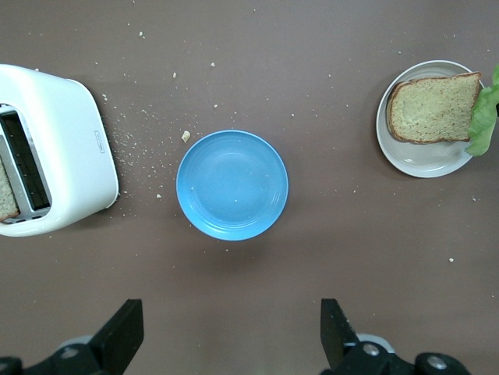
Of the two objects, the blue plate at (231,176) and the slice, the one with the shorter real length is the slice.
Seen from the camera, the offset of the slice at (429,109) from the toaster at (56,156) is 56 centimetres to the right, 9 centimetres up and 11 centimetres forward.
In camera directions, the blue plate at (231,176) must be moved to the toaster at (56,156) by 22 centimetres to the left, 2 centimetres up and 15 centimetres back.
